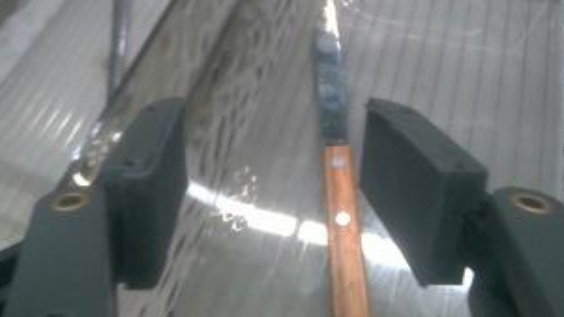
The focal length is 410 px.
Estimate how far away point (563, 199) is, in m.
0.179
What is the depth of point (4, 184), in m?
0.238
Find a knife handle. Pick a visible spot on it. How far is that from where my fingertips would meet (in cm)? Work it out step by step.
Where the fingertips would meet: at (269, 125), depth ≈ 11.2 cm
Knife handle: at (347, 259), depth ≈ 17.0 cm
Forward = object depth - fingertip depth = 17.0 - 11.2 = 5.8 cm
Right of the fingertips ≈ 3.7 cm
Down from the fingertips ≈ 6.0 cm
Straight-line distance = sqrt(forward^2 + right^2 + down^2) = sqrt(5.8^2 + 3.7^2 + 6.0^2) = 9.1 cm
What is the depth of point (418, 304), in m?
0.170
